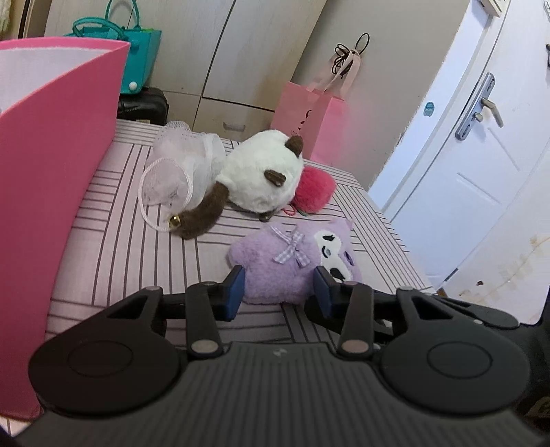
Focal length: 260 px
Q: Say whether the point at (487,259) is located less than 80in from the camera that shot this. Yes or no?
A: Yes
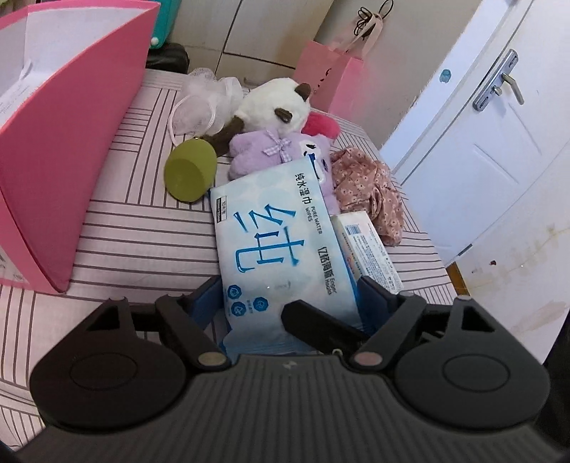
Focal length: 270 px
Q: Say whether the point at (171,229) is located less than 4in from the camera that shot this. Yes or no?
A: No
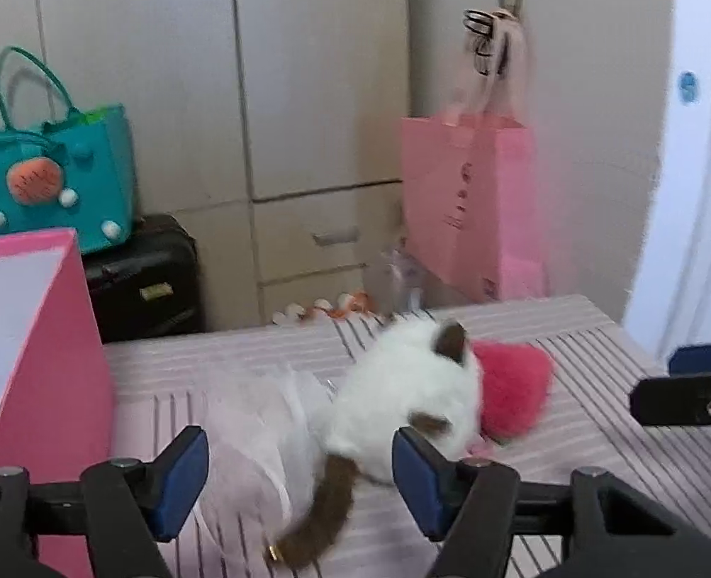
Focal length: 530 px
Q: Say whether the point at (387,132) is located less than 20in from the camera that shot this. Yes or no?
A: No
